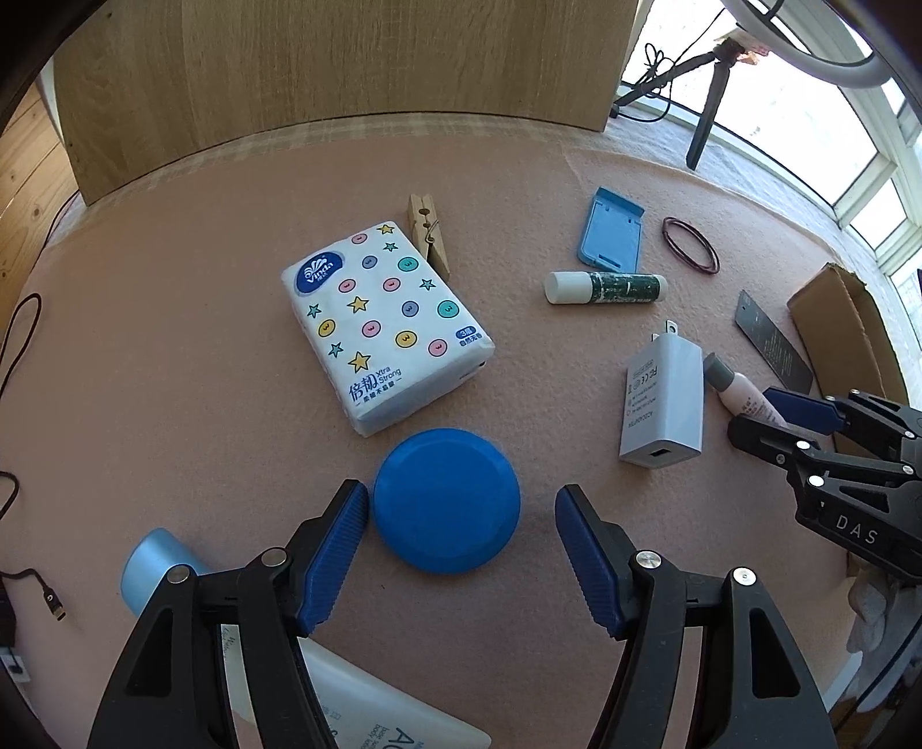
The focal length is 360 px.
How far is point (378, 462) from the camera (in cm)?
12.9
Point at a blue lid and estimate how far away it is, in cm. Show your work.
Pixel: (446, 500)
Edge pixels: (380, 468), (512, 534)
Span in pixels = sqrt((512 - 380)**2 + (534 - 468)**2) = 148 px
Actual span ~ 4.9 cm
Distance from the camera = focal length * actual span / span in pixels = 360 * 4.9 / 148 = 11.9 cm
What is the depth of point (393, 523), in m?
0.109
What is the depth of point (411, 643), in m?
0.105
